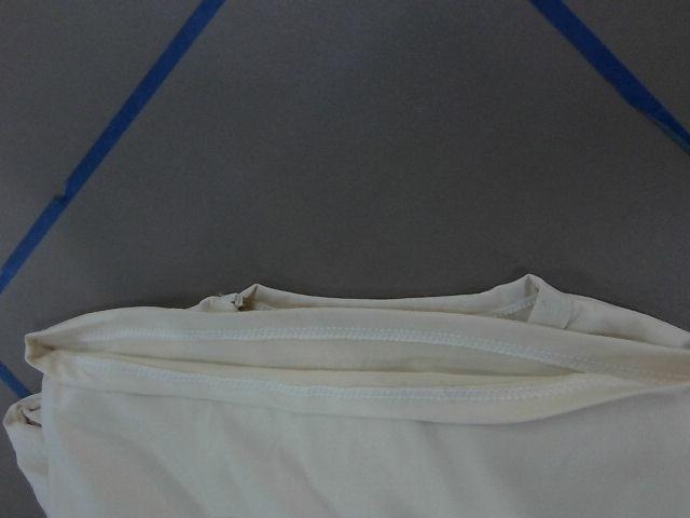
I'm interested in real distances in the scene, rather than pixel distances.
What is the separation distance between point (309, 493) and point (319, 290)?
0.123 m

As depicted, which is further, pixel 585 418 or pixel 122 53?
pixel 122 53

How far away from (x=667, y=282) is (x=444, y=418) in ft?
0.434

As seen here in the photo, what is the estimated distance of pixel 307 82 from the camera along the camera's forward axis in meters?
0.265

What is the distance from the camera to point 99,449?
322mm

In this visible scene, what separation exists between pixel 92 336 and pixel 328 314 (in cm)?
15.2

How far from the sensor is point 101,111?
0.289 m

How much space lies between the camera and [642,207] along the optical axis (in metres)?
0.244

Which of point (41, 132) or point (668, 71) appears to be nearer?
point (668, 71)

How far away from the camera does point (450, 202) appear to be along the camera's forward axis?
262mm

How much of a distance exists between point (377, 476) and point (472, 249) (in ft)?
0.460

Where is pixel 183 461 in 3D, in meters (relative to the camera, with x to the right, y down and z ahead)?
(-0.102, 0.128, 0.313)

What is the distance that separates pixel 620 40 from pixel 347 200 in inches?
5.94

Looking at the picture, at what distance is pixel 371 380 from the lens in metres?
0.278

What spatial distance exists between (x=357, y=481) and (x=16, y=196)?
0.271 m

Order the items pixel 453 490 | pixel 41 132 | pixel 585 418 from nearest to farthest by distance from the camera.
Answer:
1. pixel 585 418
2. pixel 453 490
3. pixel 41 132

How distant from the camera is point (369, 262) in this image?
10.90 inches

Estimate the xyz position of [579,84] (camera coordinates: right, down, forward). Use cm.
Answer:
(11.2, -8.3, 23.9)

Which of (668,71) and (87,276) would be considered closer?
(668,71)

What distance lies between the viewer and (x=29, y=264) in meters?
0.319

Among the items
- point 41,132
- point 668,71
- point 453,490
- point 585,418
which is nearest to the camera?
point 668,71

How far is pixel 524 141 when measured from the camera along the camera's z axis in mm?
249

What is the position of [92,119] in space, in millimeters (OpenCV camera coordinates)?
(-148, -81, 291)
